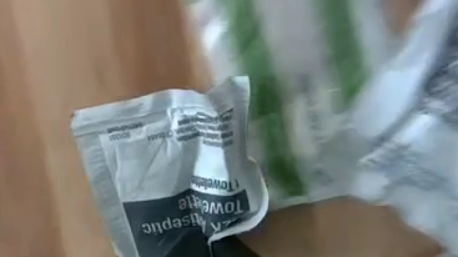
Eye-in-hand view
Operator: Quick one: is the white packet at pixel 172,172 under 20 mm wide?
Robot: no
